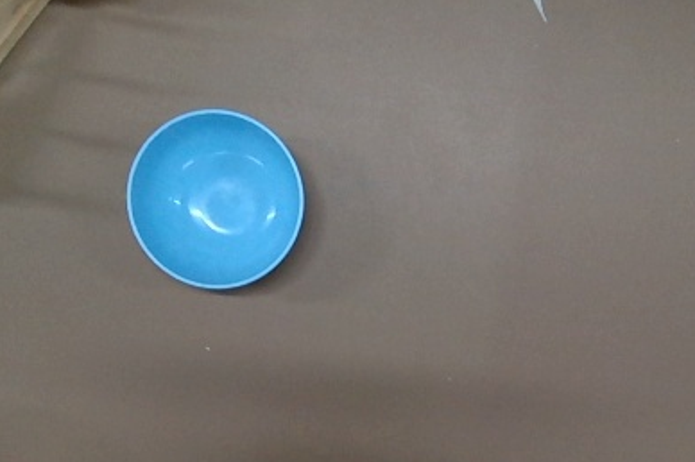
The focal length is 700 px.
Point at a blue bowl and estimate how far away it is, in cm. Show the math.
Location: (214, 181)
Edges: (152, 136), (278, 262)
Span in the image = sqrt((278 - 152)**2 + (262 - 136)**2) = 178 px
True span ~ 13.5 cm
Distance from the camera = focal length * true span / span in the image = 700 * 13.5 / 178 = 53.1 cm
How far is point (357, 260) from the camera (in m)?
0.581
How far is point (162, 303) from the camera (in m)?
0.587
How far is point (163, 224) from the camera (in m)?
0.550
